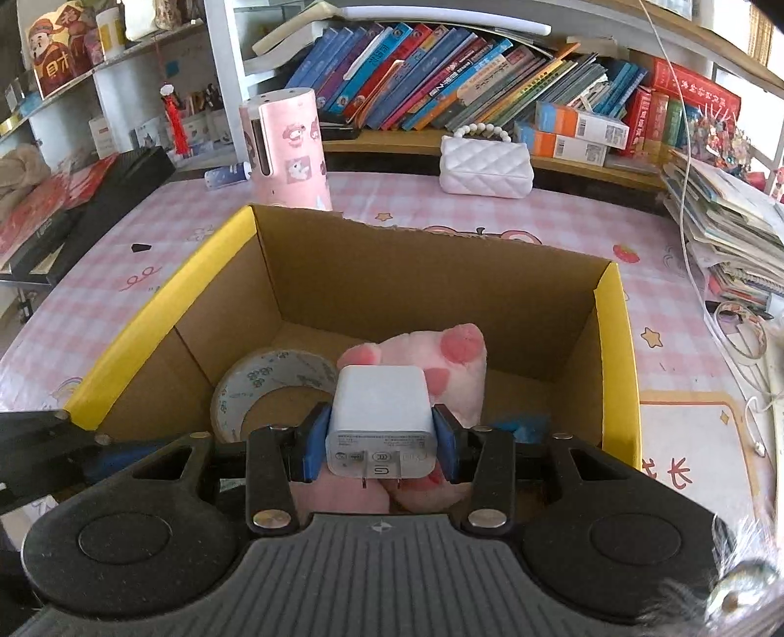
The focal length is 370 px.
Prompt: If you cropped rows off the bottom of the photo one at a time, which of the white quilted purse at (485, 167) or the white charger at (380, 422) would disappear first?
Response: the white charger

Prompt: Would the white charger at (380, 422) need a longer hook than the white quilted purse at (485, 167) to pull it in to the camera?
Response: no

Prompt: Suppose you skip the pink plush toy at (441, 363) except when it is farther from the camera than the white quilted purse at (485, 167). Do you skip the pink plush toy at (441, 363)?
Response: yes

